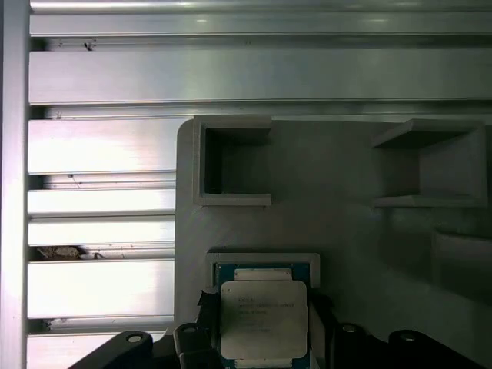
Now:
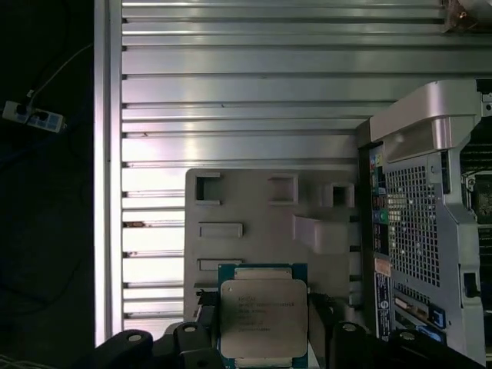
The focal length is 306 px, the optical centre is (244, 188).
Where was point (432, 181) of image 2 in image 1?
out of view
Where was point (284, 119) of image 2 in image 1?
[401, 12]
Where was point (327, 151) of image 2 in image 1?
out of view
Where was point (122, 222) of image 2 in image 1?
[28, 247]
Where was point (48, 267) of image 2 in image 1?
hidden
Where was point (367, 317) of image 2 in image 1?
out of view
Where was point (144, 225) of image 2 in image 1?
[83, 254]
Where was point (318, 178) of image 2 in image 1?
[488, 145]
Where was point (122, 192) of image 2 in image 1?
[31, 177]
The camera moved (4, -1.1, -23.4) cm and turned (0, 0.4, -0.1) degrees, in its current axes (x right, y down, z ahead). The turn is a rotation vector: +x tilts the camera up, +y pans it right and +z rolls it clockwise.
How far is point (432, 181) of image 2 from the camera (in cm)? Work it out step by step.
In image 1: out of view, so can't triangulate
Estimated depth ≈ 27.2 cm
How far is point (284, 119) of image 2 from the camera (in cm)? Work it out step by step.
In image 1: (401, 12)
Lens distortion: small
Corrected for the turn = (401, 12) rotated by (0, -0.4, 0.1) degrees = (399, 13)
Disparity in x = 399 − 284 = 115 px
Pixels from centre = 399 − 244 = 155 px
Depth = (focal length × move right − pixels from centre × move ahead) ÷ disparity = (306 × 4 − 155 × (-23.4)) ÷ 115 = (1224 − (-3627)) ÷ 115 = 4851 ÷ 115 = 42.2 cm
